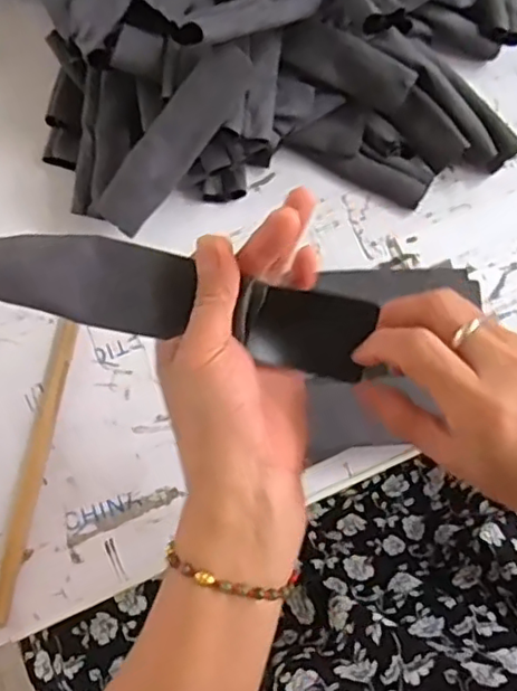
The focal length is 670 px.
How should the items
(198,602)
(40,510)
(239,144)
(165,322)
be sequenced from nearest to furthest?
1. (198,602)
2. (165,322)
3. (40,510)
4. (239,144)

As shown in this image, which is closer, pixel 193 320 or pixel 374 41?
pixel 193 320

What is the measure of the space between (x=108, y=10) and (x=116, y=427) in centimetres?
30.1

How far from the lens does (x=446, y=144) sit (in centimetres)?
53.6

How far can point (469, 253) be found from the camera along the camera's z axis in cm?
54.3

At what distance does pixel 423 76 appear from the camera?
1.716 ft

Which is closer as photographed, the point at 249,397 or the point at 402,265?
the point at 249,397

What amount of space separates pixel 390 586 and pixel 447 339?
1.170 ft

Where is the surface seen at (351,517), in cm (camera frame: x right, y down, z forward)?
(10.3, 19.1, 74.5)

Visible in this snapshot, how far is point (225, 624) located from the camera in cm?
30.6

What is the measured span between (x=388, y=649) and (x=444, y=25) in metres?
0.484

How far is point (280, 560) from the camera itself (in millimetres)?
320

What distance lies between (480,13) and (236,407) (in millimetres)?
448

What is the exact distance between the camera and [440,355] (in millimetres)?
294

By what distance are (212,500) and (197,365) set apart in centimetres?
6.3

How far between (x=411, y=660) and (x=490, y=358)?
0.764ft

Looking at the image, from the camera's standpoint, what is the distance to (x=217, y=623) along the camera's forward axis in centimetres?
30.5

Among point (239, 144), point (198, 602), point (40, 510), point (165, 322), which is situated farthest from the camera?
point (239, 144)

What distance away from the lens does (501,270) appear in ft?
1.781

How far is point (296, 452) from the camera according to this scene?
0.324m

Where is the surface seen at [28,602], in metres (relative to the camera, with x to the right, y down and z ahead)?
(-0.154, 0.172, 0.444)

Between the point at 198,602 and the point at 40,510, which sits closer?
the point at 198,602

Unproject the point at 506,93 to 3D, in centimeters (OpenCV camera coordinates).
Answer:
(21.4, -21.8, 58.6)
